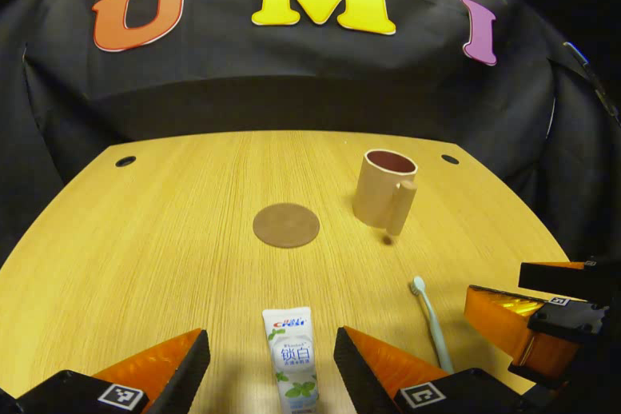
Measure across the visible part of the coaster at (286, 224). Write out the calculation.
Physical size ≈ 8.4 cm
Edge pixels: (252, 225), (320, 225)
Size in pixels = 320 − 252 = 68 px
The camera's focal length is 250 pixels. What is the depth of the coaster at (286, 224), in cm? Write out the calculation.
Distance = focal length × physical size / size in pixels = 250 × 8.4 / 68 = 30.9 cm
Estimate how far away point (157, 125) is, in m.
0.554
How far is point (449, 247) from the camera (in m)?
0.287
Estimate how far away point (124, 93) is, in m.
0.473
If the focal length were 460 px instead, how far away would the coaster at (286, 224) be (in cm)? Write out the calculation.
Distance = focal length × physical size / size in pixels = 460 × 8.4 / 68 = 56.8 cm
